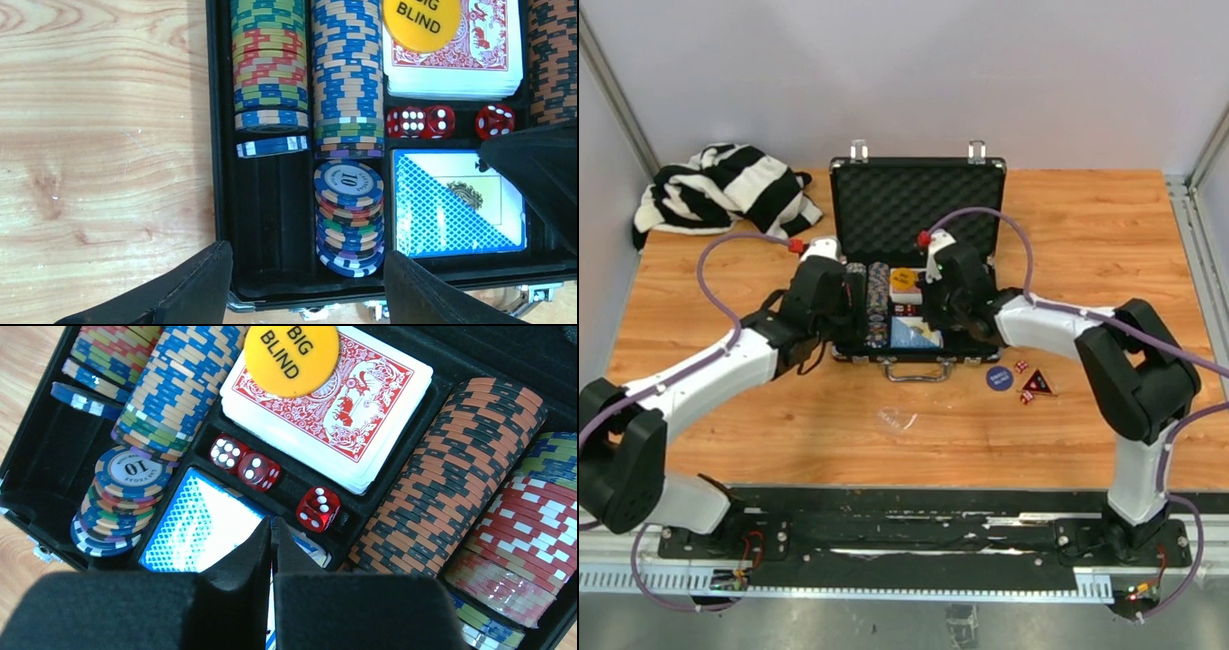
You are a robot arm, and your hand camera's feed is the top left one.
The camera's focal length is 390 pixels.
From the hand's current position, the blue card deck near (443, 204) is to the right.
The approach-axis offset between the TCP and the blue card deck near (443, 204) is 7 centimetres.
